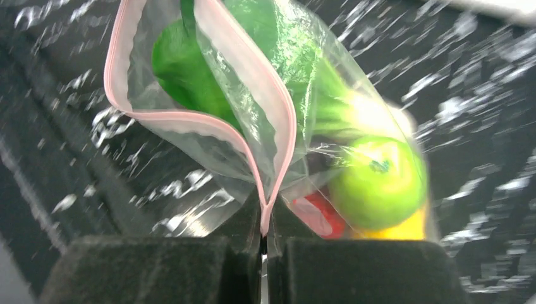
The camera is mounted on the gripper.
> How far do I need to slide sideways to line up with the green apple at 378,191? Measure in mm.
Right: 85 mm
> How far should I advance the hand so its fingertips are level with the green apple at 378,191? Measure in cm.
2.8 cm
